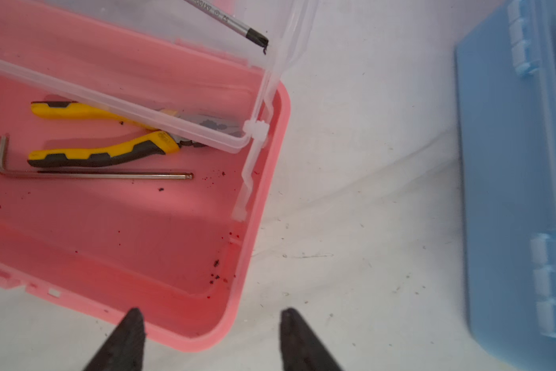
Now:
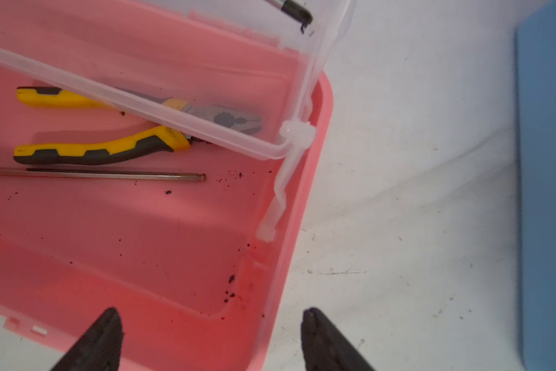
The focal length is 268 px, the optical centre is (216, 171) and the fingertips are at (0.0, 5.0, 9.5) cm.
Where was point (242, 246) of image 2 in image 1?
[225, 234]
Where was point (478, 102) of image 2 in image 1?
[425, 108]
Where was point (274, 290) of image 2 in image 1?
[243, 257]
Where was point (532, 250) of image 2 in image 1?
[472, 232]
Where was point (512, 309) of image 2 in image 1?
[459, 284]
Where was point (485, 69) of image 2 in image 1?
[430, 80]
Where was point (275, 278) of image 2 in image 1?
[243, 248]
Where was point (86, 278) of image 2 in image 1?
[90, 264]
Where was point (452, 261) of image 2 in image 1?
[407, 244]
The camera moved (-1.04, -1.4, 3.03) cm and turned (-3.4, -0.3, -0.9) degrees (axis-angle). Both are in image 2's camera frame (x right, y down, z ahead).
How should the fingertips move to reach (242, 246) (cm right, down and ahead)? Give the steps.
Same point in image 1: (225, 234)
Lens distortion: small
Corrected for the turn = (225, 234) rotated by (3.4, 0.3, 0.9) degrees = (225, 218)
Shift in y = 218 - 246 = -28 px
Pixels from centre = 218 - 171 = 47 px
Depth = (focal length · move down - pixels from centre · move ahead) / shift = (268 · (-1.4) - 47 · 3.03) / (-28) = (-375.2 - 142.41) / (-28) = -517.61 / (-28) = 18.5 cm
Right of the camera ≈ 1.8 cm
Down from the camera ≈ 4.8 cm
Offset = (right, down, depth) - fingertips = (1.8, 4.8, 18.5) - (0.0, 5.0, 9.5) = (1.8, -0.2, 9.0) cm
Between the fingers? no
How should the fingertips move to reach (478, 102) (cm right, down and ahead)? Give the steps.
Same point in image 1: (425, 108)
Lens distortion: small
Corrected for the turn = (425, 108) rotated by (3.4, 0.3, 0.9) degrees = (432, 94)
Shift in x = 432 - 478 = -46 px
Pixels from centre = 432 - 216 = 216 px
Depth = (focal length · move right - pixels from centre · move ahead) / shift = (268 · (-1.04) - 216 · 3.03) / (-46) = (-278.72 - 654.48) / (-46) = -933.2 / (-46) = 20.3 cm
Right of the camera ≈ 20.0 cm
Down from the camera ≈ -4.9 cm
Offset = (right, down, depth) - fingertips = (20.0, -4.9, 20.3) - (0.0, 5.0, 9.5) = (20.0, -9.9, 10.8) cm
Between the fingers? no
